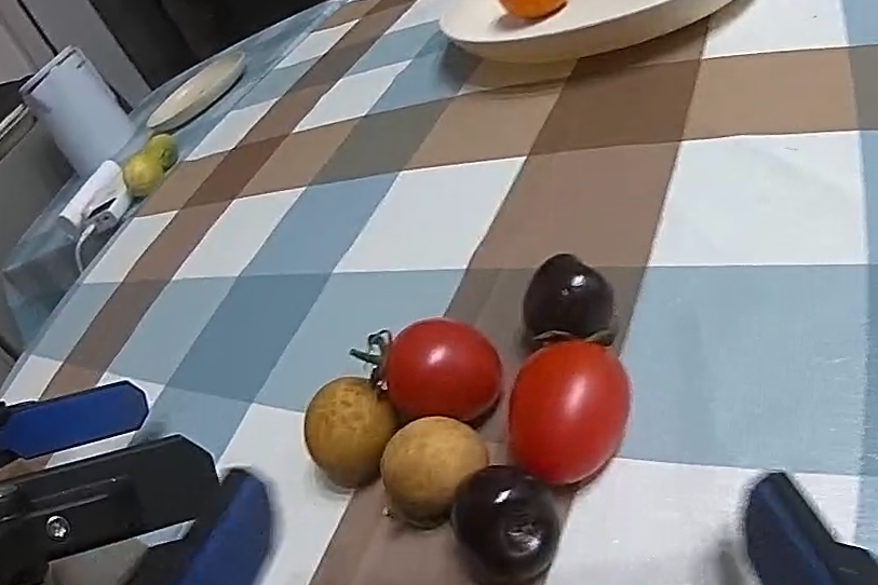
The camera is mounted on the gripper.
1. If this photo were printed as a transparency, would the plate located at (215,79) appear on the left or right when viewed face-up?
Left
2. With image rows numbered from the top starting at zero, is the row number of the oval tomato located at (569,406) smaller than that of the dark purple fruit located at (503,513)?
Yes
